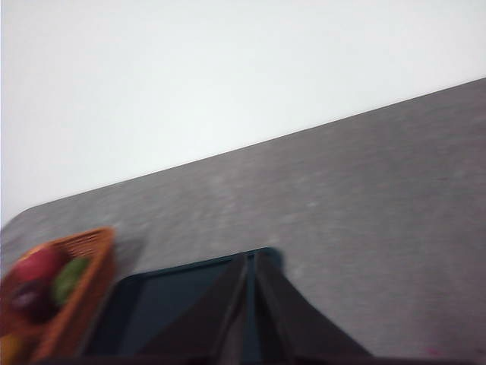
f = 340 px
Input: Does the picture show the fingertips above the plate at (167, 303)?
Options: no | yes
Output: yes
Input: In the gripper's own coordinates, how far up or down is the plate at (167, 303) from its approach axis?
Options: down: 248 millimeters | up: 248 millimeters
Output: down: 248 millimeters
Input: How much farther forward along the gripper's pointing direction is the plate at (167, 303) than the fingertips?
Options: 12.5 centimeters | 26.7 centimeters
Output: 26.7 centimeters
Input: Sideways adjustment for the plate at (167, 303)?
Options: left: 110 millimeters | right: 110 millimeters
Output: left: 110 millimeters
